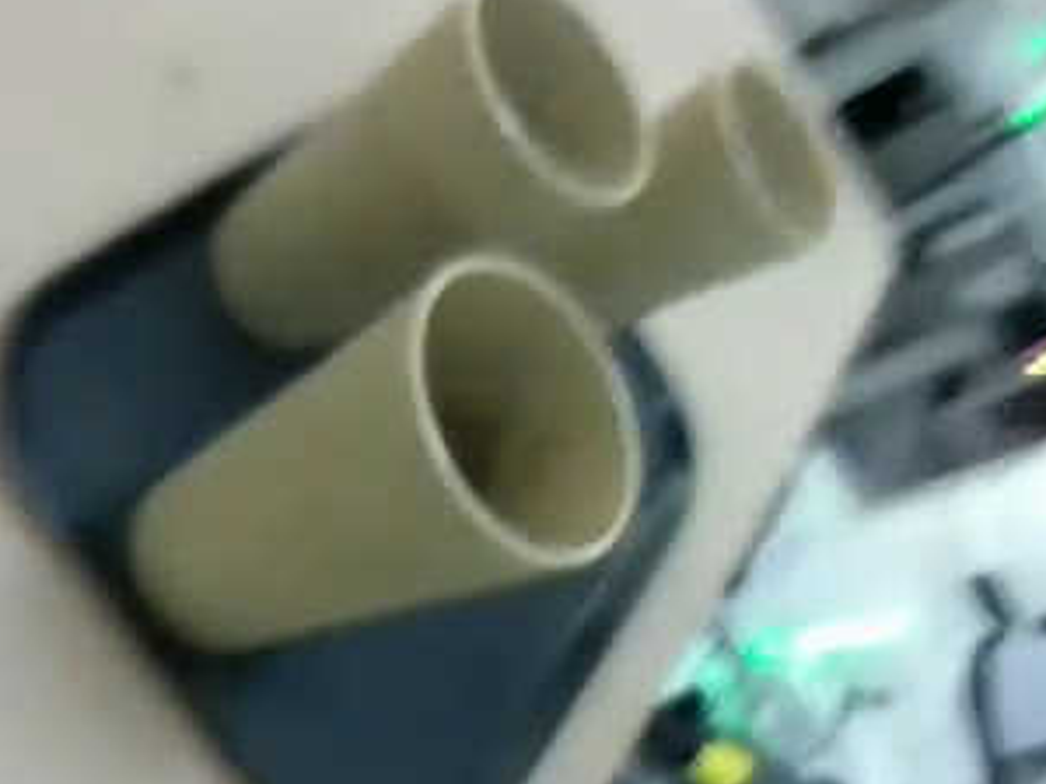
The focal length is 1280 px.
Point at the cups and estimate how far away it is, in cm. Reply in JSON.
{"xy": [397, 467], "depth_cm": 32.0}
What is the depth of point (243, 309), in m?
0.481
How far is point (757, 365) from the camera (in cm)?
76.6
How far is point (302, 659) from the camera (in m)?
0.458
